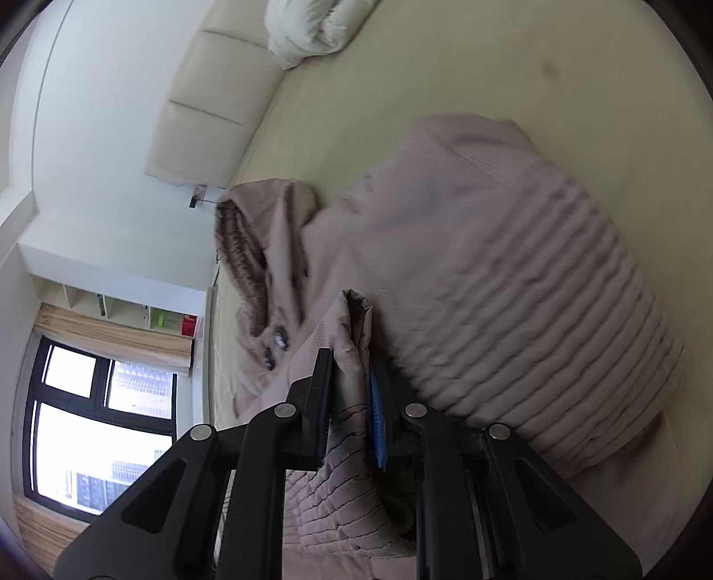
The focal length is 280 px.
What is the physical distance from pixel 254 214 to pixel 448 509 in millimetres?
402

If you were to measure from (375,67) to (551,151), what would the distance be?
326 mm

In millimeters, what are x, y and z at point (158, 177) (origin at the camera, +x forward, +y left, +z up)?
(1495, 1361, 849)

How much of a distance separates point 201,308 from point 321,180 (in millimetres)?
2160

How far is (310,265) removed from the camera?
0.252 meters

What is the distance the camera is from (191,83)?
97.6cm

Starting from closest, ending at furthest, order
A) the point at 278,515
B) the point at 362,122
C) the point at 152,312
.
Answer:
the point at 278,515, the point at 362,122, the point at 152,312

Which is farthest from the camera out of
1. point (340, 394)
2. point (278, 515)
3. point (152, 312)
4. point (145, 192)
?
point (152, 312)

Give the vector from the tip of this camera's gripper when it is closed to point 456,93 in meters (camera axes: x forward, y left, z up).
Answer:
(0.047, -0.090, 0.209)

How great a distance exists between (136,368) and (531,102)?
324.8 cm

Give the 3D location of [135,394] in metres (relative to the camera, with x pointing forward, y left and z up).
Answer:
(2.043, 2.169, -0.995)

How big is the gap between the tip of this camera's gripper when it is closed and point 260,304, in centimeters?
32.2

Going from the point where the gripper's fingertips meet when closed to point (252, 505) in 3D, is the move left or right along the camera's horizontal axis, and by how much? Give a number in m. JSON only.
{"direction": "left", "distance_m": 0.022}

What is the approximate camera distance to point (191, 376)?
2308mm

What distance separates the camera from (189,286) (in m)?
1.928

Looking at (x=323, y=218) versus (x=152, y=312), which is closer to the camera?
(x=323, y=218)

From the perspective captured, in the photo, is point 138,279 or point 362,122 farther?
point 138,279

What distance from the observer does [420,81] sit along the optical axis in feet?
0.712

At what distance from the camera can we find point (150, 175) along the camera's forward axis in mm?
1485

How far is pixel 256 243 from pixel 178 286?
1.827 m

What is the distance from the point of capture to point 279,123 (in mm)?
795

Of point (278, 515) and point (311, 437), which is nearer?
point (278, 515)

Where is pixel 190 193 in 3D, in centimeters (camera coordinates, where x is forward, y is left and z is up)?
(174.1, 119.8, 77.7)

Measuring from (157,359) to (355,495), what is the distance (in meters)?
2.825

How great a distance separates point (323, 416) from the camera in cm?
8.1

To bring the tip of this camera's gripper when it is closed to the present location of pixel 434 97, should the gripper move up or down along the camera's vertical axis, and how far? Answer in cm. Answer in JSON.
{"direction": "up", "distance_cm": 21.9}

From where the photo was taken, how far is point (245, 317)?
41.3cm
